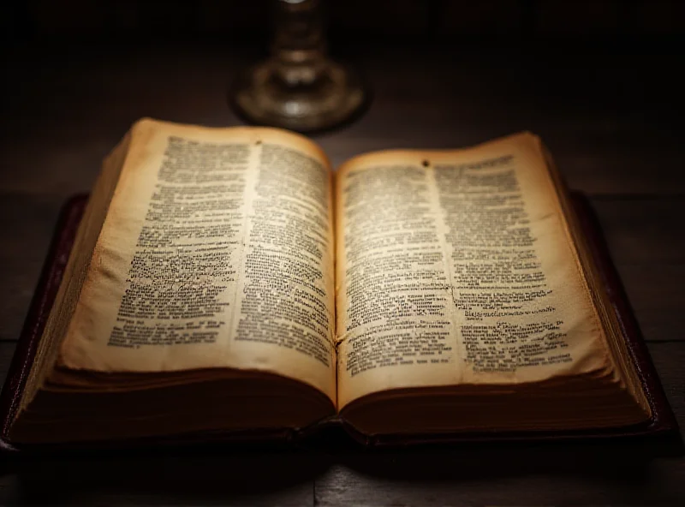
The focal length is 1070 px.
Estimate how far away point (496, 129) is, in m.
0.770
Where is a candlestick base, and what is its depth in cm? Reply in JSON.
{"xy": [298, 98], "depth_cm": 77.9}
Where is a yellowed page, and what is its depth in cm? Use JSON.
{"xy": [213, 259], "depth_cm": 57.8}
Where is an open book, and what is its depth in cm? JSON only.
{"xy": [327, 294], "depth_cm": 58.2}
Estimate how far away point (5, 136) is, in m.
0.757
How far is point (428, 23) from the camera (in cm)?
86.1
